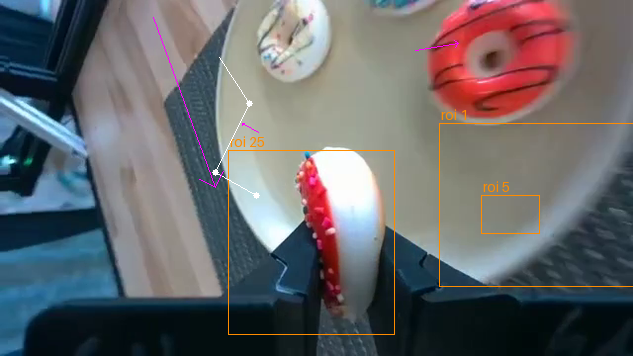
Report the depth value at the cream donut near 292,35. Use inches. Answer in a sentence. The distance from the camera to the cream donut near 292,35 comes out to 7.1in.
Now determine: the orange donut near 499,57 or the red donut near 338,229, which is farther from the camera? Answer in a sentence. Of the orange donut near 499,57 and the red donut near 338,229, the more distant from the viewpoint is the orange donut.
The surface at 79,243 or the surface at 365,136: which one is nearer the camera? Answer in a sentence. Comparing the surface at 79,243 and the surface at 365,136, the smaller distance from the camera belongs to the surface at 365,136.
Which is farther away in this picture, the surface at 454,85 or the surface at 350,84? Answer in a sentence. Of the two, the surface at 454,85 and the surface at 350,84, the farther is the surface at 350,84.
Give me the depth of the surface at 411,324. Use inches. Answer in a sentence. Judging by eye, the surface at 411,324 is 2.5in from the camera.
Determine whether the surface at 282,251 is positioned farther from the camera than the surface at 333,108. No.
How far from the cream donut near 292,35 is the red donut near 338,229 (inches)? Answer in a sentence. Taking depth into account, the red donut near 338,229 and the cream donut near 292,35 are 5.5in apart.
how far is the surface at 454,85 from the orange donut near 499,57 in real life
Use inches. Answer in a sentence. The straight-line distance between the orange donut near 499,57 and the surface at 454,85 is 0.7in.
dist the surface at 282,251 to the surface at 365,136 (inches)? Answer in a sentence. The surface at 365,136 lies at a distance from the surface at 282,251 of about 4.2in.
